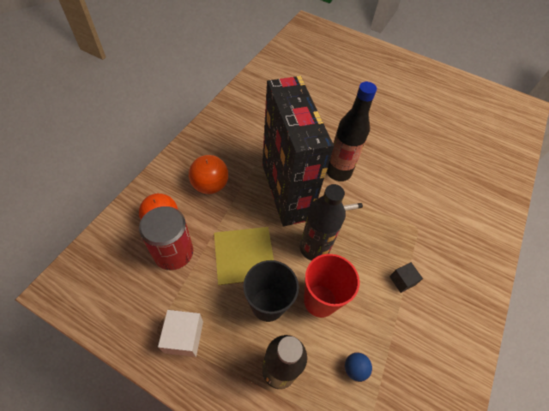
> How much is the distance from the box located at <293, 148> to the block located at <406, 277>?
approx 0.314 meters
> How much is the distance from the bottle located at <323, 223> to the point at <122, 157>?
approx 1.651 meters
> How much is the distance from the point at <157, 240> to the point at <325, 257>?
approx 0.267 meters
